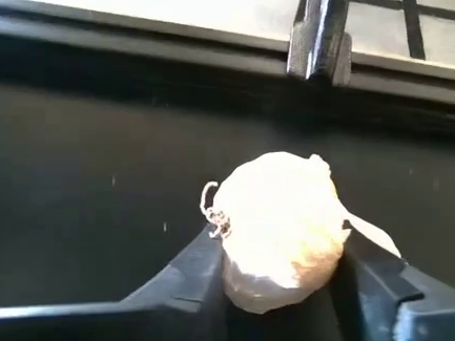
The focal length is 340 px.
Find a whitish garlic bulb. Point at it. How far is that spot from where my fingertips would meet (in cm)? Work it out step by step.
Where the fingertips would meet: at (285, 237), depth ≈ 10.9 cm
Whitish garlic bulb: at (278, 214), depth ≈ 9.2 cm
Forward = object depth - fingertip depth = 9.2 - 10.9 = -1.7 cm
Right of the fingertips ≈ -0.3 cm
Down from the fingertips ≈ -0.9 cm
Straight-line distance = √(forward² + right² + down²) = √((-1.7)² + (-0.3)² + (-0.9)²) = 1.9 cm
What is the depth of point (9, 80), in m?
0.13
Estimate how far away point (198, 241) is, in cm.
8.8
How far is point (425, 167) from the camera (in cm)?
14.1
